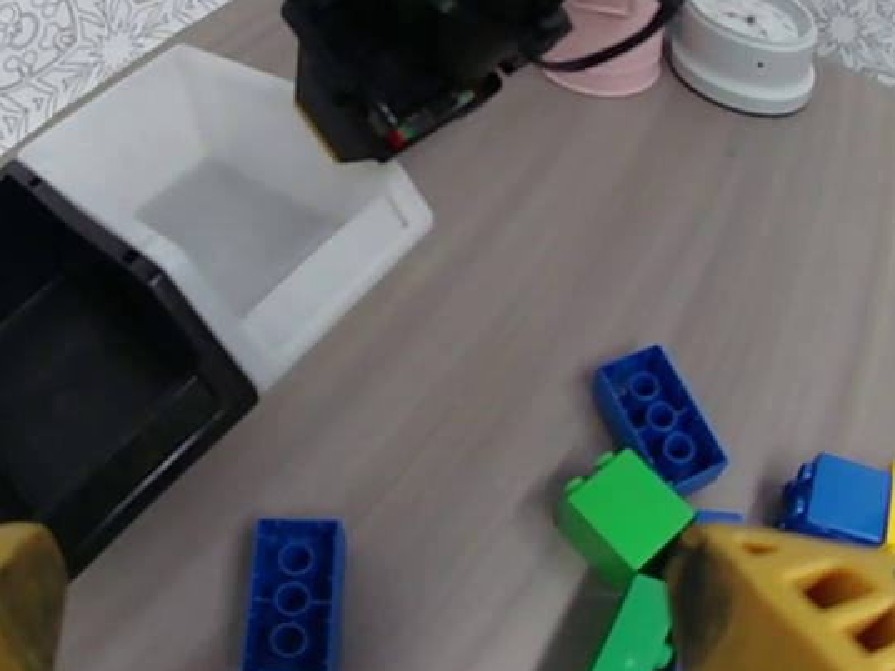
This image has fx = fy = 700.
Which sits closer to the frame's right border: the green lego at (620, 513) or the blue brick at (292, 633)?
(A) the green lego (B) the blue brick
(A)
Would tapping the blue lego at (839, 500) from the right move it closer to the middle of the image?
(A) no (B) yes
(B)
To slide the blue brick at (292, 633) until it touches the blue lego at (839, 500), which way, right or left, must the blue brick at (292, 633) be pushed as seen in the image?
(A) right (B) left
(A)
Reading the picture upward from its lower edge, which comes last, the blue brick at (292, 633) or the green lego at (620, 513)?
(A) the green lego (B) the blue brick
(A)
